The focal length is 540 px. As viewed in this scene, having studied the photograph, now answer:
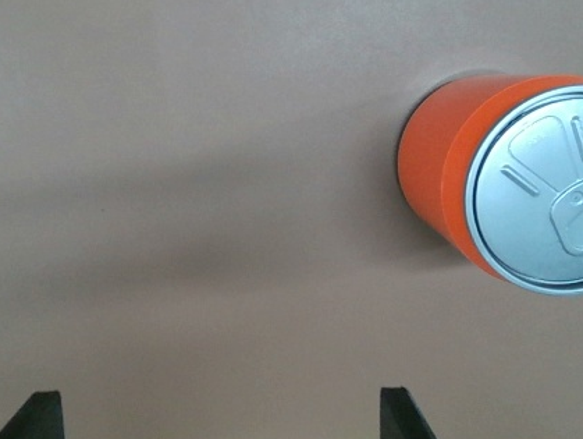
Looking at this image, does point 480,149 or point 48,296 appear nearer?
point 480,149

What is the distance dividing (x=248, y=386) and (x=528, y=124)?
45.9 cm

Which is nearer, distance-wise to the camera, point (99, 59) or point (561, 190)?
point (561, 190)

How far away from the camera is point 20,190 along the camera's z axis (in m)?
0.620

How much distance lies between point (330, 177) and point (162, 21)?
0.256 m

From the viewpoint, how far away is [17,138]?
1.983ft

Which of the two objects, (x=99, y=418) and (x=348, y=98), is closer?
(x=348, y=98)

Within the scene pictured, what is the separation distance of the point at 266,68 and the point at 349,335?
33.4 cm

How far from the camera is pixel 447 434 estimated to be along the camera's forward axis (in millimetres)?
709

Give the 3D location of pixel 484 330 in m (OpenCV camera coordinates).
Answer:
(0.234, 0.135, 0.674)

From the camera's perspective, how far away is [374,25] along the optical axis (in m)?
0.580

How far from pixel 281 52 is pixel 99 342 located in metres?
0.419

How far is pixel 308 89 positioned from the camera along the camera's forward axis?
1.957 feet

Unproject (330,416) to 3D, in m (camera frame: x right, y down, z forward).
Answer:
(0.049, 0.251, 0.701)

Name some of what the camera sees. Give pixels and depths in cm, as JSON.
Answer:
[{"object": "orange can", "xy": [533, 184], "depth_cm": 42.4}]

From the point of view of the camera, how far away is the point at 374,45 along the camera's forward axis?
58.6 centimetres

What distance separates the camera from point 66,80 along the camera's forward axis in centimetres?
58.9

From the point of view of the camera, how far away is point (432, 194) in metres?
0.496
